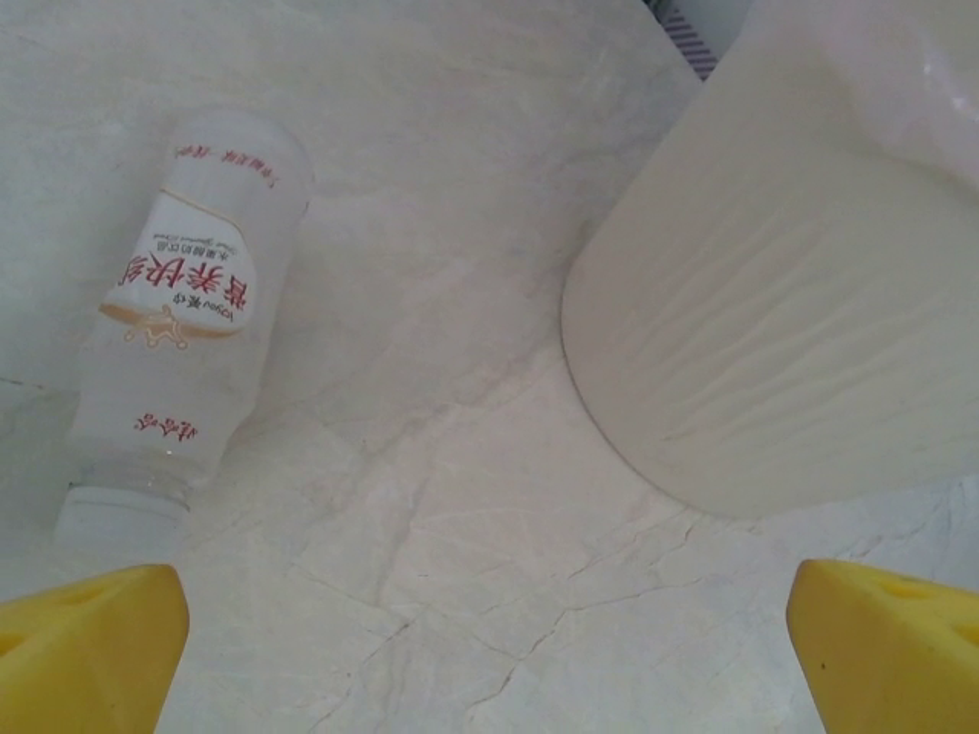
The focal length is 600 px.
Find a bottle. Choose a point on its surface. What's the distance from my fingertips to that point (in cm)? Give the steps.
Where the fingertips would meet: pixel (485, 596), depth ≈ 9.3 cm
Bottle: pixel (175, 350), depth ≈ 22.0 cm
Ahead = object depth - fingertip depth = 22.0 - 9.3 = 12.7 cm
Right of the fingertips ≈ -11.3 cm
Down from the fingertips ≈ -4.2 cm
Distance = √(ahead² + right² + down²) = √(12.7² + (-11.3)² + (-4.2)²) = 17.5 cm
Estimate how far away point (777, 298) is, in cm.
22.7
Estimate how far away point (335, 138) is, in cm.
37.7
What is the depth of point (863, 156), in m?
0.183
